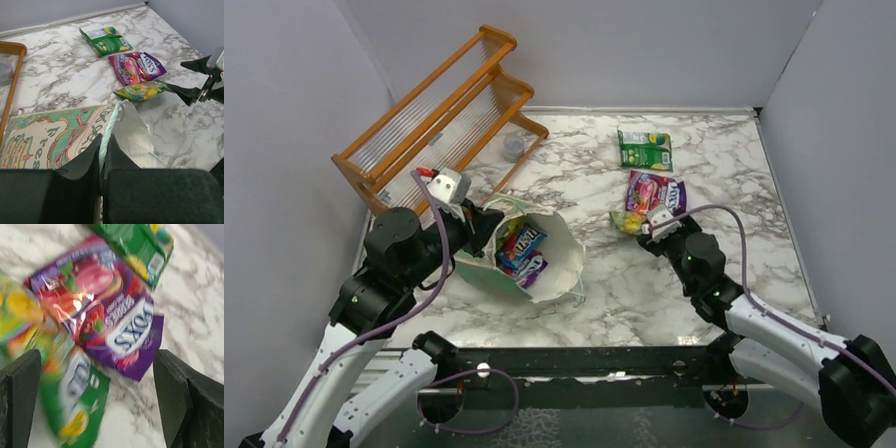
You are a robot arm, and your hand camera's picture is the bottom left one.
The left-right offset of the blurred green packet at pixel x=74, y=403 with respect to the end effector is 2 cm left.
